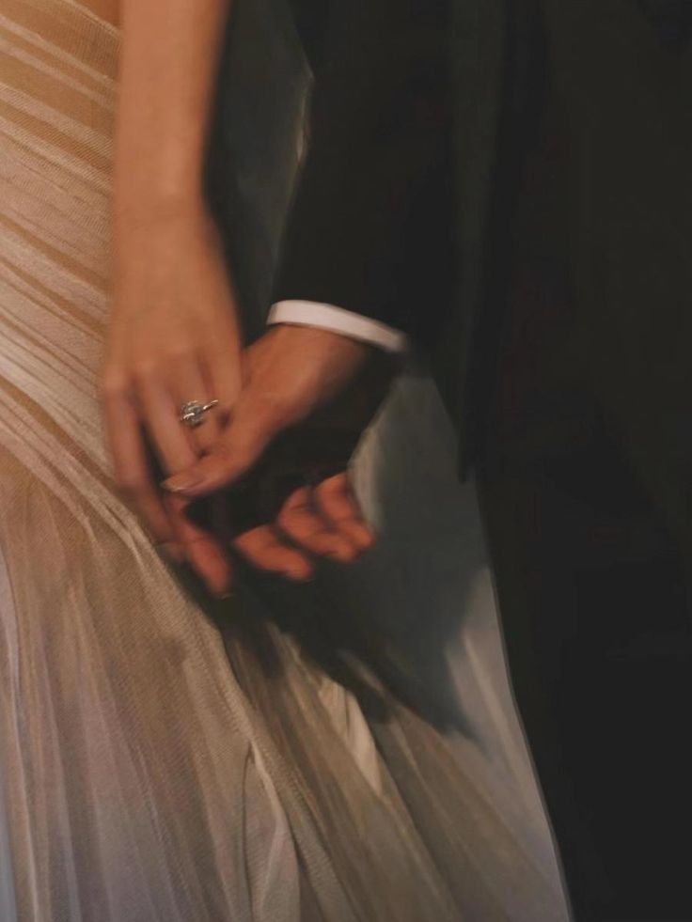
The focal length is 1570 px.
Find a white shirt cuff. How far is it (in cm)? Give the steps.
Pixel: (338, 323)
Endpoints: (273, 306), (406, 342)
Size in pixels = √((406 − 273)² + (342 − 306)²) = 138 px
Actual size ≈ 7.8 cm
Depth = focal length × actual size / size in pixels = 1570 × 7.8 / 138 = 88.7 cm
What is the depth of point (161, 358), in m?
0.895
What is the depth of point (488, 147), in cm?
81.1
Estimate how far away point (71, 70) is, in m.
1.013
